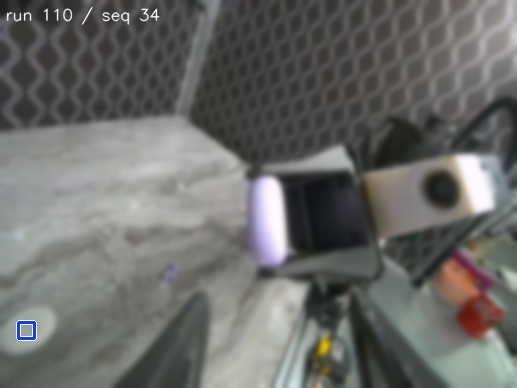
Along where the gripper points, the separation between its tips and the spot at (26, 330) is 4.5 inches.
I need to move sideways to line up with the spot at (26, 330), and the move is 11.7 inches left.
